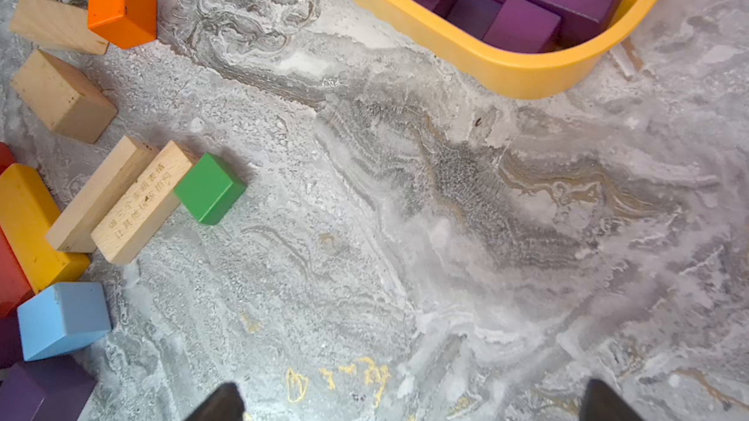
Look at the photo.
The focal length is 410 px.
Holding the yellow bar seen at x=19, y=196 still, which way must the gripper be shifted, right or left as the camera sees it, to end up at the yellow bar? left
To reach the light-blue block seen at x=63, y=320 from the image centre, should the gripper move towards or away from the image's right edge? away from
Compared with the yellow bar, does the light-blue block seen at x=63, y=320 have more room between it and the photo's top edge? yes
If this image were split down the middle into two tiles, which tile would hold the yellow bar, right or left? left
